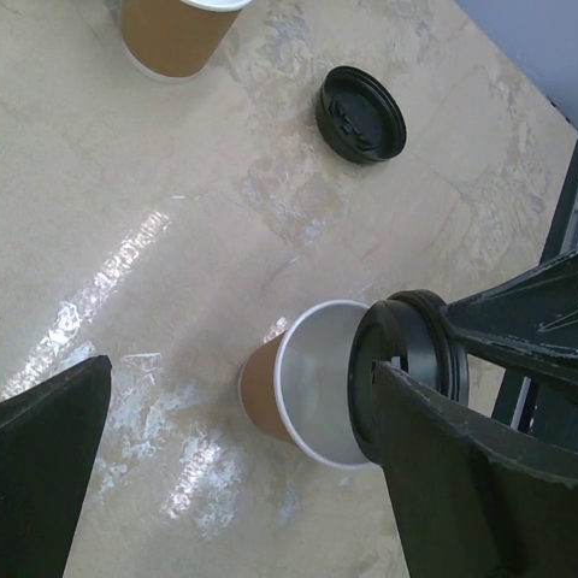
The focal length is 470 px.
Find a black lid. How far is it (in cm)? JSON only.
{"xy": [359, 119], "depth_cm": 41.8}
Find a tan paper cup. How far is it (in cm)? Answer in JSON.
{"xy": [293, 384], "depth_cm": 33.9}
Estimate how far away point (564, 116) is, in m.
0.61
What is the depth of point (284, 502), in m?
0.32
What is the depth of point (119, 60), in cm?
34.1
